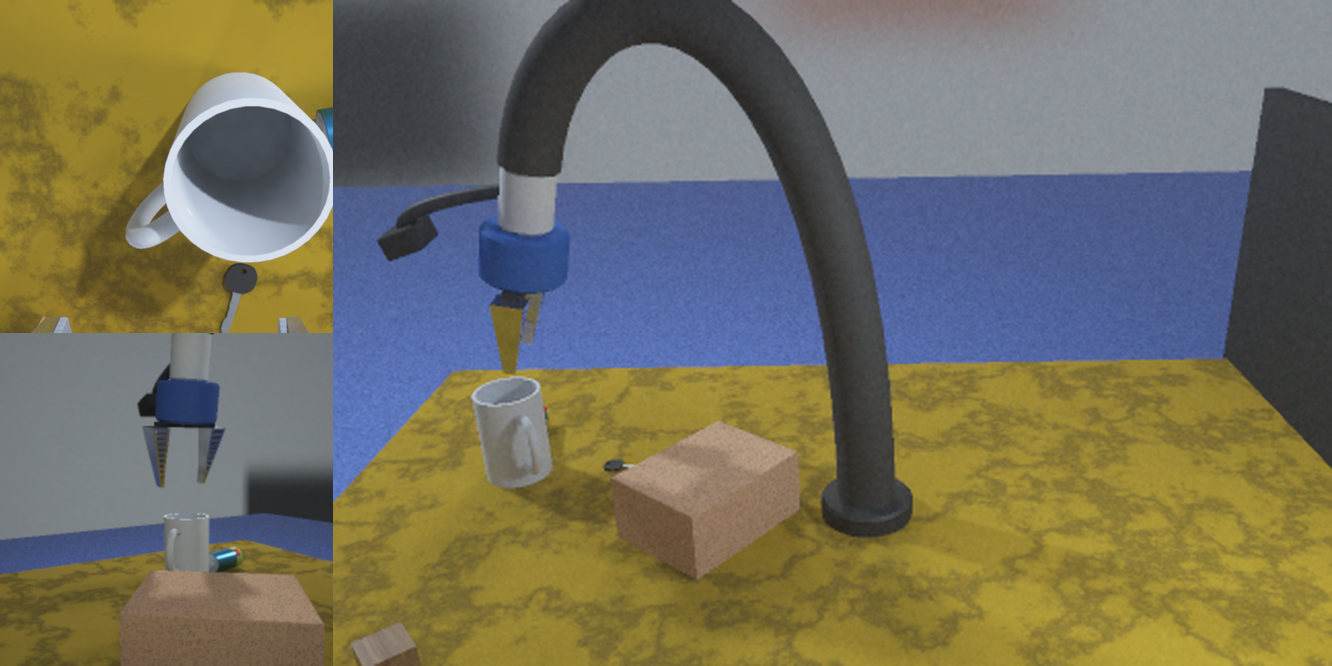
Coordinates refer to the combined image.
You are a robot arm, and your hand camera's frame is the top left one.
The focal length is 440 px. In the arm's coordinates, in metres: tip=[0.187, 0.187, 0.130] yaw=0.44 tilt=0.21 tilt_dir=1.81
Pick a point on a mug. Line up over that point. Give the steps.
Mug: pixel (241, 175)
Where the gripper would land: (196, 173)
Gap right in the picture ≈ 0.027 m
Gap up in the picture ≈ -0.001 m
Picture right, in the arm's axes = (cos(yaw), sin(yaw)) = (cos(0.44), sin(0.44)) = (0.905, 0.426)
Picture up, in the arm's axes = (-sin(yaw), cos(yaw)) = (-0.426, 0.905)
Move = gap right × picture right + gap up × picture up = 0.027 × (0.905, 0.426) + (-0.001) × (-0.426, 0.905) = (0.025, 0.011) m
New position = tip + move = (0.187, 0.187) + (0.025, 0.011) = (0.212, 0.198) m
Length of the move = √(0.025² + 0.011²) = 0.027 m
Lined up to begin with (within 0.02 m)? 0.027 ≥ 0.02, so no
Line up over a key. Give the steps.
Key: pixel (237, 287)
Where the gripper would land: (196, 173)
Gap right in the picture ≈ 0.025 m
Gap up in the picture ≈ -0.080 m
Picture right, in the arm's axes = (cos(yaw), sin(yaw)) = (cos(0.44), sin(0.44)) = (0.905, 0.426)
Picture up, in the arm's axes = (-sin(yaw), cos(yaw)) = (-0.426, 0.905)
Move = gap right × picture right + gap up × picture up = 0.025 × (0.905, 0.426) + (-0.080) × (-0.426, 0.905) = (0.057, -0.062) m
New position = tip + move = (0.187, 0.187) + (0.057, -0.062) = (0.244, 0.125) m
Length of the move = √(0.057² + (-0.062)²) = 0.084 m
Lined up to begin with (within 0.02 m)? 0.084 ≥ 0.02, so no
